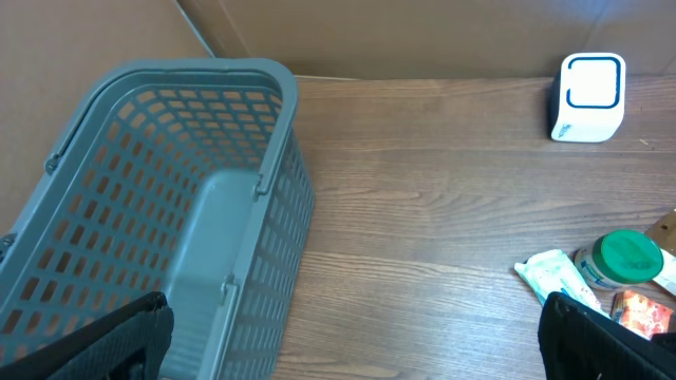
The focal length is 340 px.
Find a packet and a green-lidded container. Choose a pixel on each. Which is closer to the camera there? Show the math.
Packet: at (547, 270), depth: about 48.7 cm
Green-lidded container: at (620, 262), depth: about 41.9 cm
Comparison: 41.9 < 48.7
Closer to the camera: green-lidded container
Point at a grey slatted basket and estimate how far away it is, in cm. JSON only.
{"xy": [167, 210], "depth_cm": 59.0}
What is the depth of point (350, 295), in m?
0.552
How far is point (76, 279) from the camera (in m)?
0.444
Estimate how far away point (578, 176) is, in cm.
55.7
